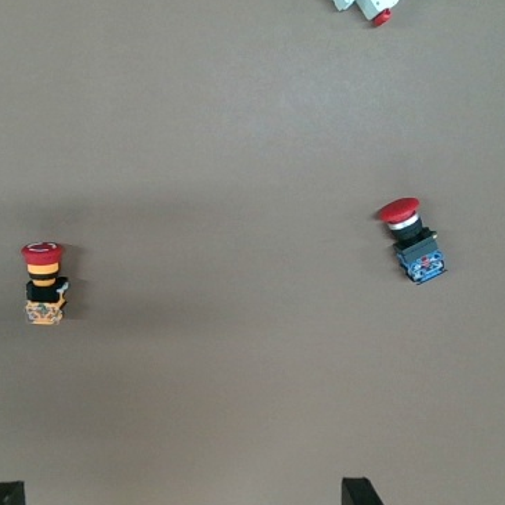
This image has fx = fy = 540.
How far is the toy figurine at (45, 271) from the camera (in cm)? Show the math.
Real size ≈ 8.0 cm
Edge pixels: (43, 242), (49, 323)
Size in pixels = √((49 - 43)² + (323 - 242)²) = 81 px
Depth = focal length · real size / size in pixels = 540 · 8.0 / 81 = 53.3 cm
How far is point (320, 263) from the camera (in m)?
0.537
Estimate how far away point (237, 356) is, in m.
0.567
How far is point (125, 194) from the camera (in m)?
0.521
